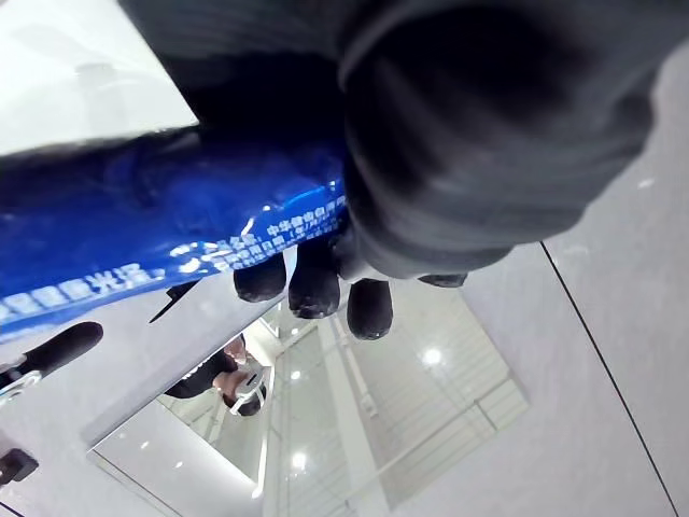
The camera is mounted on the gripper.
i need the depth for pixel 549,58
=> about 4.4 cm
Depth-wise, pixel 554,105 or the blue tube located at 140,227: which comes first?
=> pixel 554,105
farther from camera: pixel 121,206 or pixel 593,447?
=> pixel 593,447
